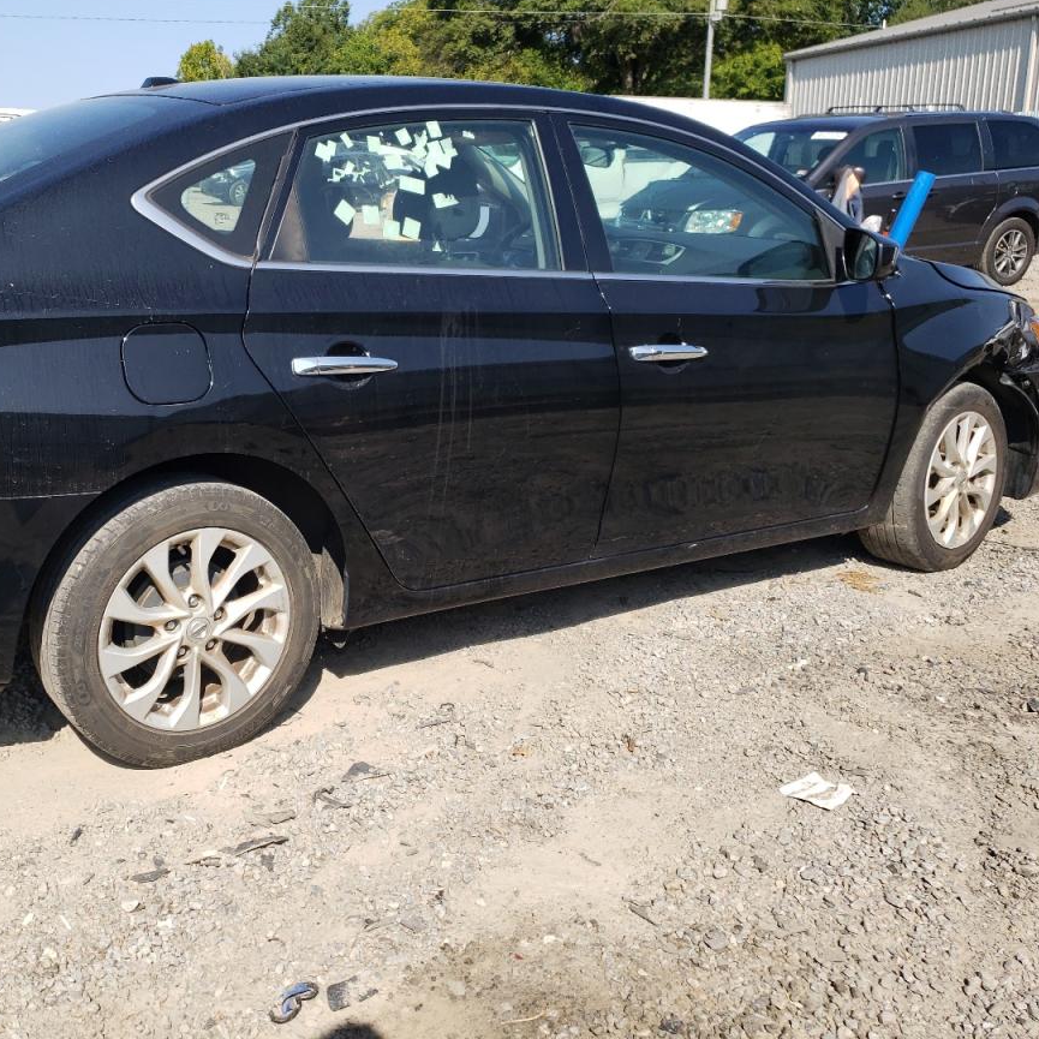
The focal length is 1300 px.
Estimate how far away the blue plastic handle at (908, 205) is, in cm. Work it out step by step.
Edge pixels: (928, 171), (894, 243)
True size ≈ 36.7 cm
Size in the image = √((928 - 894)² + (243 - 171)²) = 80 px
Distance = focal length × true size / size in the image = 1300 × 36.7 / 80 = 596.4 cm
